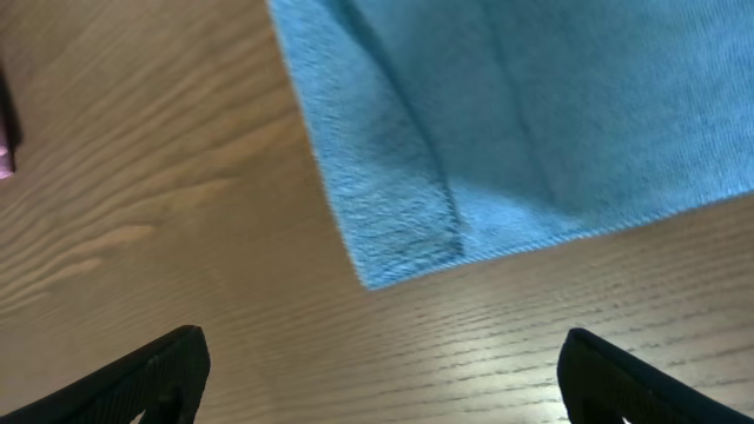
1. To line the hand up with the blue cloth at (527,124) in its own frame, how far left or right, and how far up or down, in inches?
You'd move 2.4 in right and 1.4 in up.
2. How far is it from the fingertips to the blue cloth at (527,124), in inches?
Something like 4.4 in.
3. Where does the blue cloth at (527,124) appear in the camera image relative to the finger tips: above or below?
The blue cloth at (527,124) appears above the finger tips in the camera image.
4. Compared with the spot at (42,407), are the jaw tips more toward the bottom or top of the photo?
The jaw tips are nearer the top of the photo than the spot at (42,407).
